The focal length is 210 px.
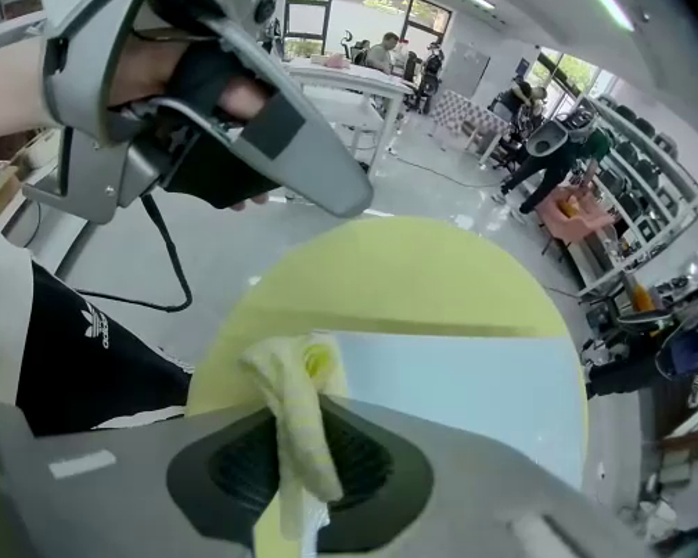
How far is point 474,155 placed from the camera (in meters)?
3.093

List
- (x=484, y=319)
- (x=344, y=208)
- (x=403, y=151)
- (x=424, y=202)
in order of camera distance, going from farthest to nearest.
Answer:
(x=403, y=151) > (x=424, y=202) > (x=484, y=319) > (x=344, y=208)

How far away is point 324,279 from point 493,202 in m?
2.817

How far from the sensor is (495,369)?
6.10 inches

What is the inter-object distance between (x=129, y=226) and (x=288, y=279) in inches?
68.05

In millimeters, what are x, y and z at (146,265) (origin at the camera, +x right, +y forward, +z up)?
(-1210, 907, 106)

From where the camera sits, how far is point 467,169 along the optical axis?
2.593 metres

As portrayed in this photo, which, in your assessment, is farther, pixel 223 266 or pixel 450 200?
pixel 450 200

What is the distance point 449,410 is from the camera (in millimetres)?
133

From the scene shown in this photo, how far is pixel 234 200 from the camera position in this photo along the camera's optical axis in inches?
4.72

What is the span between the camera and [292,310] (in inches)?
7.46

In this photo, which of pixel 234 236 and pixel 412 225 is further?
pixel 234 236

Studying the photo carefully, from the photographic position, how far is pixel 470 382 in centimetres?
14.6

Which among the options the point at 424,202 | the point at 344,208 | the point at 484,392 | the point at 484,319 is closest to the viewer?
the point at 344,208

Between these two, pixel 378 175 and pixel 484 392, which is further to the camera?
pixel 378 175

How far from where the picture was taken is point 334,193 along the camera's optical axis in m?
0.086

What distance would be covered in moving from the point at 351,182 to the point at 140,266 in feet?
4.884

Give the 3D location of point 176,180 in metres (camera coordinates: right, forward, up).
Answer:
(-0.103, 0.097, 0.064)

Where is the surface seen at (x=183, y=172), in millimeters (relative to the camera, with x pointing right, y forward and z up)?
(-96, 95, 67)

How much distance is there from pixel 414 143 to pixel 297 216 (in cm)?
225.1

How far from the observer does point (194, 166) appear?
96mm

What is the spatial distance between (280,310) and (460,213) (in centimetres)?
208.9

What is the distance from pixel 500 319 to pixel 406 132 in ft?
11.226
